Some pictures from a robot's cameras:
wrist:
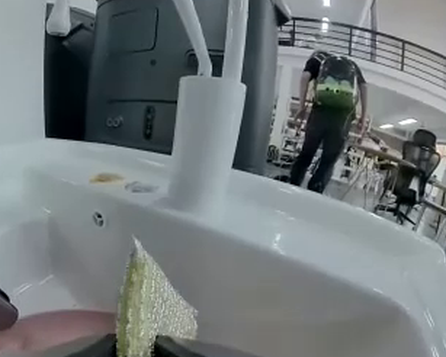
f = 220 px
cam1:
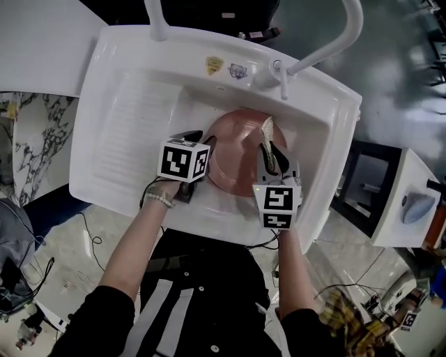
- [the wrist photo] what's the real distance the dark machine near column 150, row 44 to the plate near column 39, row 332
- 25.5 inches
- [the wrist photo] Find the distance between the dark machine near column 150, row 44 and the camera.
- 20.9 inches
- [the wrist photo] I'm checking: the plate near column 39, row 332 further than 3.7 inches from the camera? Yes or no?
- yes
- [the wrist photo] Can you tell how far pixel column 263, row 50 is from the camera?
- 21.4 inches
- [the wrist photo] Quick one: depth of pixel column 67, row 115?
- 27.7 inches
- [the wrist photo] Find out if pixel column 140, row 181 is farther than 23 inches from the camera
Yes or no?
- no
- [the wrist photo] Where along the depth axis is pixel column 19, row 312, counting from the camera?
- 5.9 inches
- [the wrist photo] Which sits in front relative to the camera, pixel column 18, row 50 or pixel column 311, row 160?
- pixel column 18, row 50
